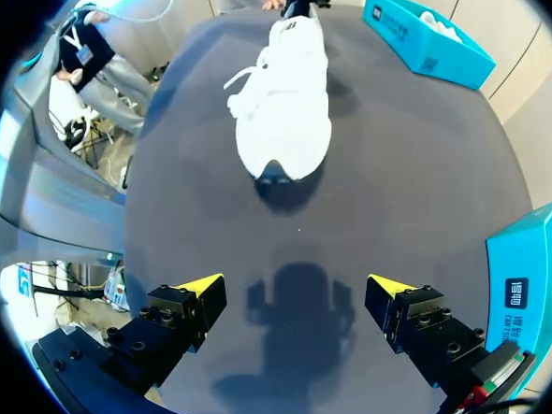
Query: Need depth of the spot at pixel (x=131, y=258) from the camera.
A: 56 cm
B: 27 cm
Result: B
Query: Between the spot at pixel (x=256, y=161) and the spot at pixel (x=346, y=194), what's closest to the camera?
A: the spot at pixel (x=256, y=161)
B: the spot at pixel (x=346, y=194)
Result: A
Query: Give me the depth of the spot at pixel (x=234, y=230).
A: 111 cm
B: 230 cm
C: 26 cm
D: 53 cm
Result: C
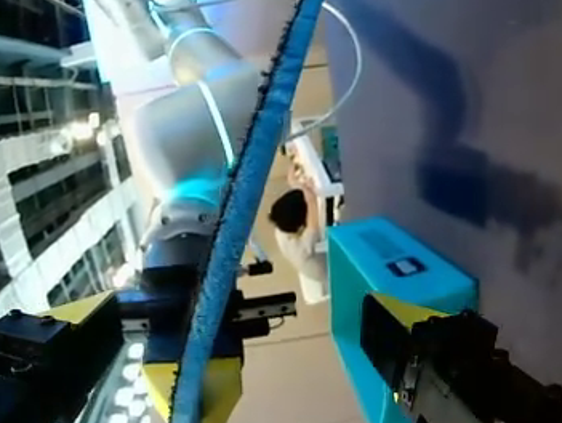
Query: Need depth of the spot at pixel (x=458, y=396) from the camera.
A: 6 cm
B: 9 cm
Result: A
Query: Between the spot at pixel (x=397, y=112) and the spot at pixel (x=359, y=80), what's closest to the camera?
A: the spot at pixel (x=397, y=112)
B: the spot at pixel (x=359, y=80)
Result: A
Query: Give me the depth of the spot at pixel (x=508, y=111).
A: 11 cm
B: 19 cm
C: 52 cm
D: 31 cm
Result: D
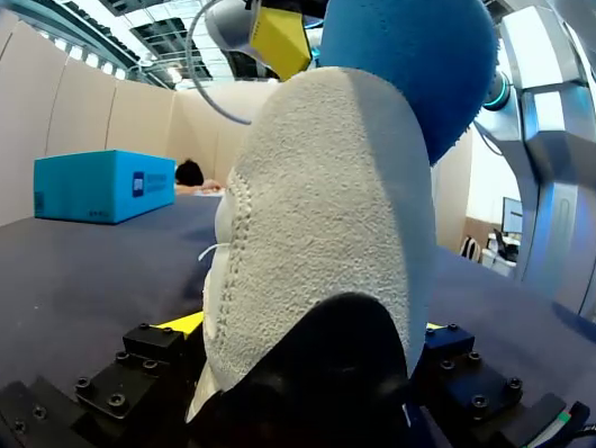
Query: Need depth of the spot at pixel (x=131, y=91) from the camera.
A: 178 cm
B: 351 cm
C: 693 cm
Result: A
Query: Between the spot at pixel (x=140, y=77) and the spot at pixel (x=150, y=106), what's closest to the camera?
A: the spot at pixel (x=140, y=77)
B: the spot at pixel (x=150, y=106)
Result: B
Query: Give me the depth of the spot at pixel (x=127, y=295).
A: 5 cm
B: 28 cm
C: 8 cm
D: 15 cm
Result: D
